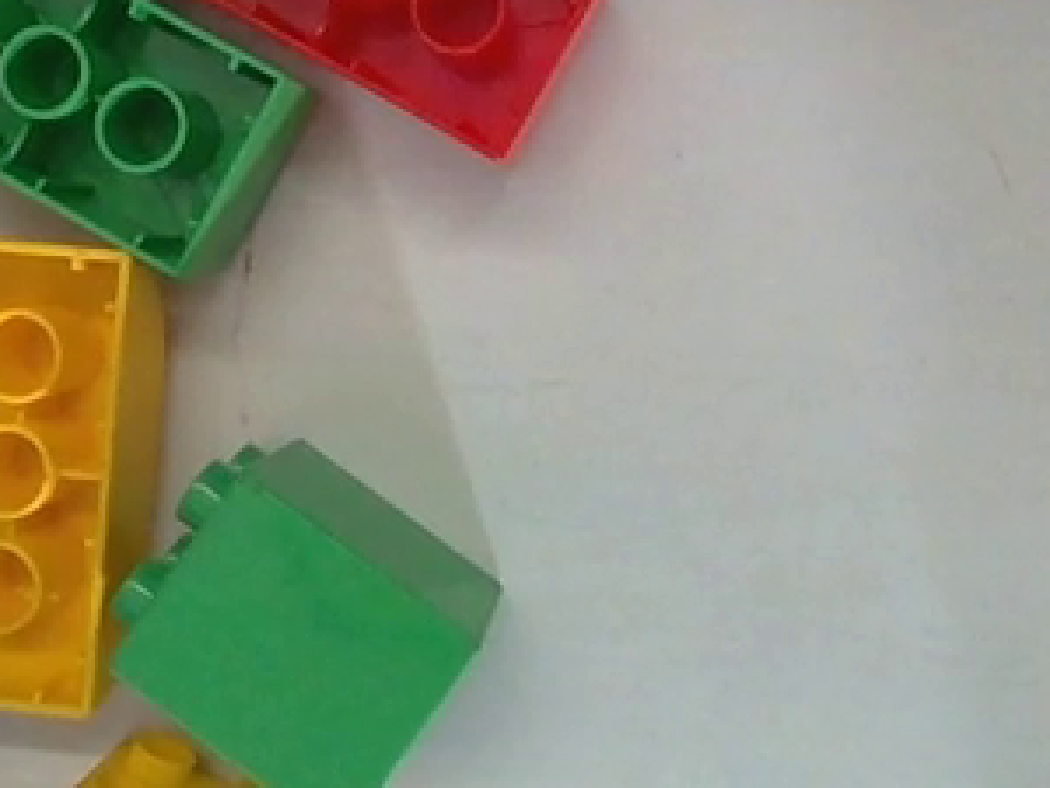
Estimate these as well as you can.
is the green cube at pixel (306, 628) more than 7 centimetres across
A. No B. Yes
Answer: A
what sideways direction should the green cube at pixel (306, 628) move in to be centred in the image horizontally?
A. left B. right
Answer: B
